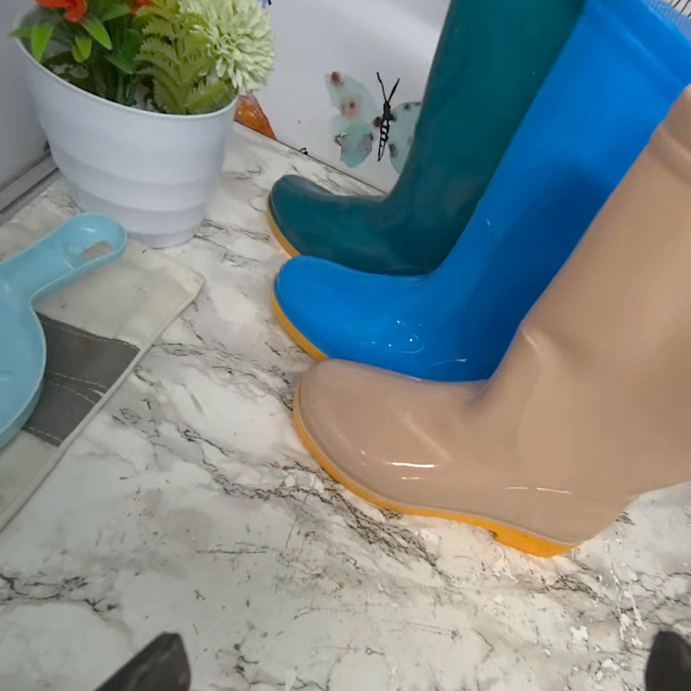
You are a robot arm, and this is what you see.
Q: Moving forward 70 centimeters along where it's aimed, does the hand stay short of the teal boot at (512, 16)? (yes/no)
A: No
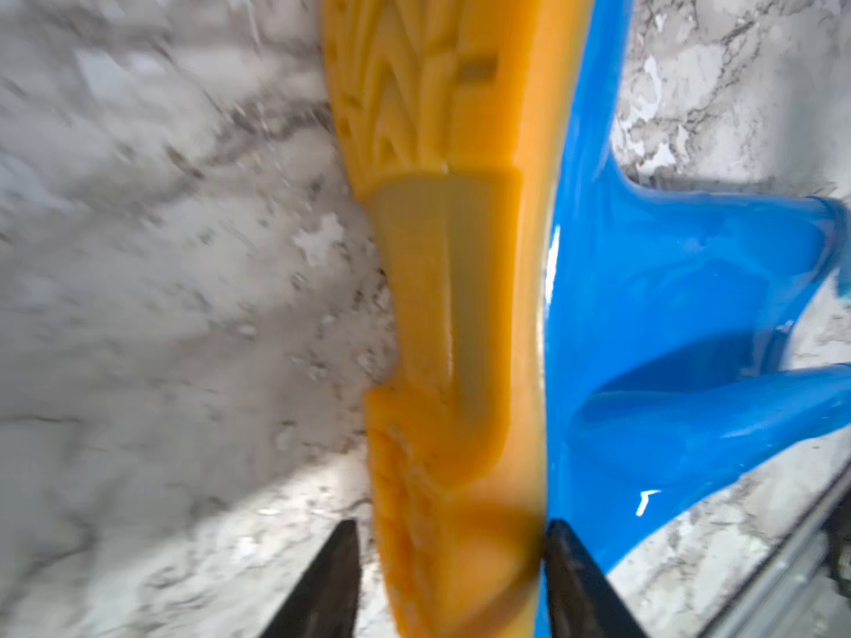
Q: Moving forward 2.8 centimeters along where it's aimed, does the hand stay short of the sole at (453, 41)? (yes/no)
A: No
